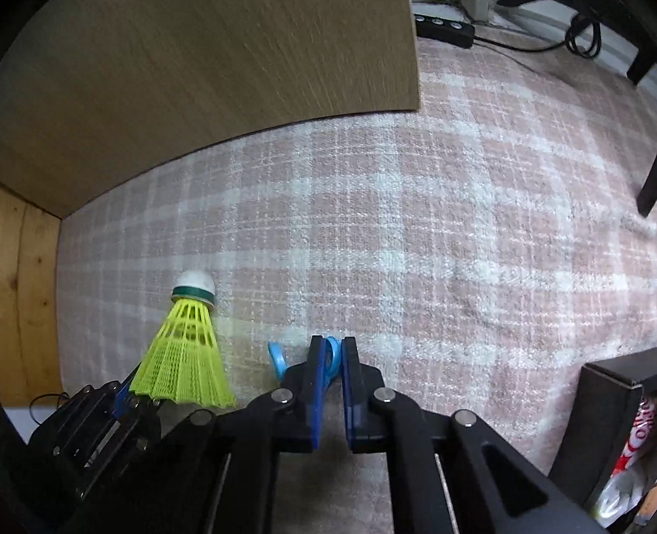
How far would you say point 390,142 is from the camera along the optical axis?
0.114 meters

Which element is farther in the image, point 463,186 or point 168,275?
point 168,275

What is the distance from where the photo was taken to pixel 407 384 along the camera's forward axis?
98mm

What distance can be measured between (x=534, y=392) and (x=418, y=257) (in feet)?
0.267

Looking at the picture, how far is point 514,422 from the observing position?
0.260 feet

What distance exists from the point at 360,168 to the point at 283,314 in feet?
0.251

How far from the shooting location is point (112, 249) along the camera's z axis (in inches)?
7.10

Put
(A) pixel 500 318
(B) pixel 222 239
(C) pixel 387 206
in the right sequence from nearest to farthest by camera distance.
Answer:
(A) pixel 500 318
(C) pixel 387 206
(B) pixel 222 239

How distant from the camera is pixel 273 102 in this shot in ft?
0.403

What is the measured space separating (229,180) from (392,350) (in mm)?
124

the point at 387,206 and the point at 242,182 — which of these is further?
the point at 242,182

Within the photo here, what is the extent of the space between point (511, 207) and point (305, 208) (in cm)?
9.5

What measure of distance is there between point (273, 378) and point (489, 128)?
0.163m

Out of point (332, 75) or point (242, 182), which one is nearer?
point (332, 75)

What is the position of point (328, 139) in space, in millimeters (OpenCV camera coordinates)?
(0, -65, 124)

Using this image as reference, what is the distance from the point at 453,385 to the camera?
0.092m

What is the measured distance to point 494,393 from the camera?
0.085 m

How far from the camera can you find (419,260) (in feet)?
0.340

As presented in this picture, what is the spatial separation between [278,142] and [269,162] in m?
0.014

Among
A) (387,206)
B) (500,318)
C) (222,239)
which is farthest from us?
(222,239)

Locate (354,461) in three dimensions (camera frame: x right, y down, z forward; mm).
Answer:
(12, 92, 101)

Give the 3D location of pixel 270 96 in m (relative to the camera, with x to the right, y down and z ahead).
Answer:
(-0.031, -0.092, 0.119)

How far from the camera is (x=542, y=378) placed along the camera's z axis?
0.079 metres
